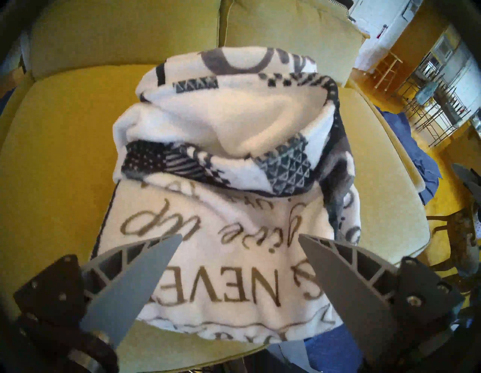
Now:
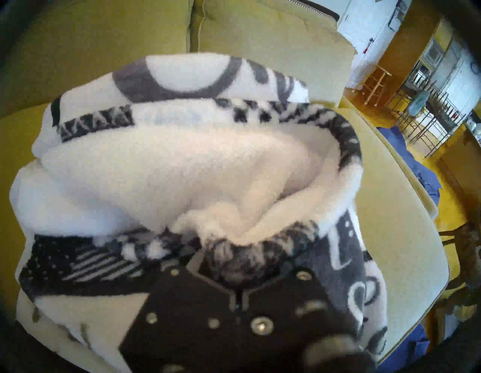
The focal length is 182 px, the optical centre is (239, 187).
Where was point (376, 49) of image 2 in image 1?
[389, 36]
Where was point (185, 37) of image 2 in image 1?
[217, 19]
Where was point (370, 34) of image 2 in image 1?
[384, 21]
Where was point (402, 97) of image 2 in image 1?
[412, 85]
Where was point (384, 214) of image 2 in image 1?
[371, 171]
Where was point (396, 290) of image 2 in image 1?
[376, 225]
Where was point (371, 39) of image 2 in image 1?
[385, 26]
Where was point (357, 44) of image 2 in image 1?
[371, 29]
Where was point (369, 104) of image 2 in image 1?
[379, 88]
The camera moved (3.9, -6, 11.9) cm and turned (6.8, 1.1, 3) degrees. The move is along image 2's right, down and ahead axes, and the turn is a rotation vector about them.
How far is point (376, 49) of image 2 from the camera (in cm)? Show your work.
Same point in image 1: (389, 36)
Lens distortion: too large to triangulate
Estimated depth ≈ 233.9 cm
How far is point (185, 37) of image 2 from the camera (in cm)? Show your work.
Same point in image 1: (217, 19)
Lens distortion: too large to triangulate
Estimated depth ≈ 43.0 cm
